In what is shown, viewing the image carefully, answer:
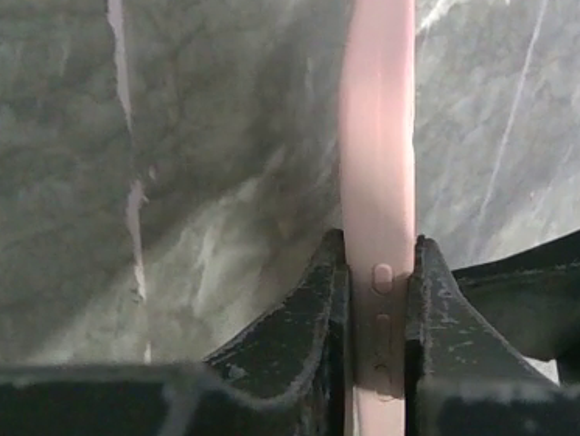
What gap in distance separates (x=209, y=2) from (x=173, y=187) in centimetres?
4.2

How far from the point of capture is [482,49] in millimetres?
239

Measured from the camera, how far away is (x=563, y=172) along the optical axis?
1.109 ft

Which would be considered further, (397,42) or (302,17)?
(302,17)

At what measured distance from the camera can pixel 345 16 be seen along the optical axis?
181 mm

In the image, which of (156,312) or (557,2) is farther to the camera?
(557,2)

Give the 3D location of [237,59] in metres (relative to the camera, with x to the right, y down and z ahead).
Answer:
(-0.012, -0.037, 0.159)

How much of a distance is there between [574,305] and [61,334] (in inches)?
5.37

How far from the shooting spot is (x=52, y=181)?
0.451ft

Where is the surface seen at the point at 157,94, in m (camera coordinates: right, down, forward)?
(-0.027, -0.026, 0.147)

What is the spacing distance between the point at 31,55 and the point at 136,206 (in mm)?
39

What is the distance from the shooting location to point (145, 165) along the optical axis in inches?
5.96

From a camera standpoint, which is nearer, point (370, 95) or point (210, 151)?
point (370, 95)

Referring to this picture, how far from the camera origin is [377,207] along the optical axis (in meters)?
0.111

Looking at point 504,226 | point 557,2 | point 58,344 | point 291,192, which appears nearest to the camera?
point 58,344

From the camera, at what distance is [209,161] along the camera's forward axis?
0.163 meters

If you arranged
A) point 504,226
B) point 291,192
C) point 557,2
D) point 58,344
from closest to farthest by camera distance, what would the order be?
point 58,344 → point 291,192 → point 557,2 → point 504,226

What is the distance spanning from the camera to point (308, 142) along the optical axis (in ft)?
0.610

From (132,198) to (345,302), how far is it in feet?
0.218

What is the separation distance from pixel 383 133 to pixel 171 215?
0.230ft

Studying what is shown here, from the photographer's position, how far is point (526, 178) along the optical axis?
30.3 cm

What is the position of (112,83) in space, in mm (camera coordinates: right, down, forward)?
(-34, -27, 139)

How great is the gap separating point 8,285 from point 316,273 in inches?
2.40
